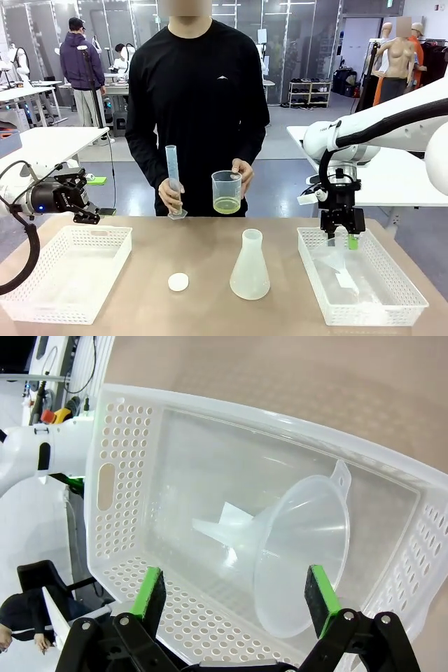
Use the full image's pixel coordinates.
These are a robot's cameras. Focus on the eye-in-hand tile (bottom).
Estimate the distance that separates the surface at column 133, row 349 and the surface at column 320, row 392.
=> around 256 mm
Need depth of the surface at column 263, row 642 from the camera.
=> around 236 mm
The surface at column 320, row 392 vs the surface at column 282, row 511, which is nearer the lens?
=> the surface at column 320, row 392
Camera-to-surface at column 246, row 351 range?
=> around 197 mm
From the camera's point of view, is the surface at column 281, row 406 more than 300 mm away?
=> nope
